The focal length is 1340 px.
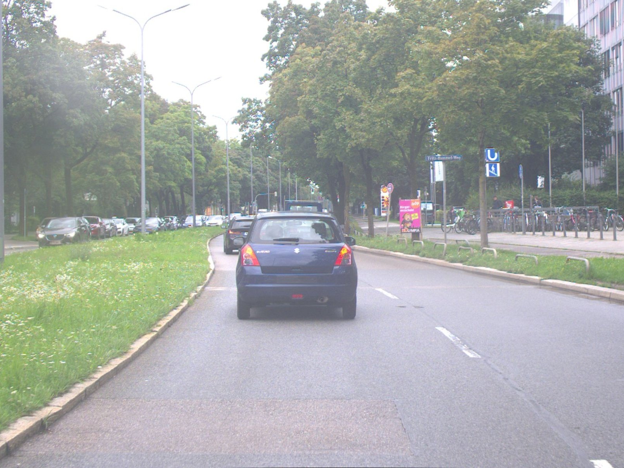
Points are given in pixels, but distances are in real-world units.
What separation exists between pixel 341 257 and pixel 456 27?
953 inches

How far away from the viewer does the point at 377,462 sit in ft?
27.0

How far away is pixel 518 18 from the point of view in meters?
40.0

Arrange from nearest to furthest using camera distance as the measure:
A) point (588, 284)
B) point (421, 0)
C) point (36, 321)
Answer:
point (36, 321), point (588, 284), point (421, 0)

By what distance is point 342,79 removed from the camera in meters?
60.4

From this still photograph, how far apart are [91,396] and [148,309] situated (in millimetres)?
6201

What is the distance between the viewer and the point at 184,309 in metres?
18.8

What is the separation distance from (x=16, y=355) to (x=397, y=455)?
432 centimetres

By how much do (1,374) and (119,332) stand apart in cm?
357

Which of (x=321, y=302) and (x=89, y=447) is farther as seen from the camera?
(x=321, y=302)

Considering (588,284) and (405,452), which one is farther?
(588,284)

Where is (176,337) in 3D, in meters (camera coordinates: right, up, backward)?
(-1.61, -1.22, -15.97)

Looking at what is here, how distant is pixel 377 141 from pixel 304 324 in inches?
1232

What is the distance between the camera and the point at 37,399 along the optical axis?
959 centimetres

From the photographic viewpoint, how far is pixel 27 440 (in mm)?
8432

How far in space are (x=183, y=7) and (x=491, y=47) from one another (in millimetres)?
22882

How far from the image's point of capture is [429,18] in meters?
48.3

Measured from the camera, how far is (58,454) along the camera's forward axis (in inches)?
333

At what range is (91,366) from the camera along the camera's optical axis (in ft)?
38.0

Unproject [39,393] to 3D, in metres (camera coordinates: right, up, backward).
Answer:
(-1.93, -1.12, -9.49)

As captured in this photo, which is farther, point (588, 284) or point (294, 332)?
point (588, 284)

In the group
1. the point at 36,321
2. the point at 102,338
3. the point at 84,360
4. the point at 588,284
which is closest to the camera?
the point at 84,360

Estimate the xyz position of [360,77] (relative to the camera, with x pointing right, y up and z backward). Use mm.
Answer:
(2210, 7015, -60322)
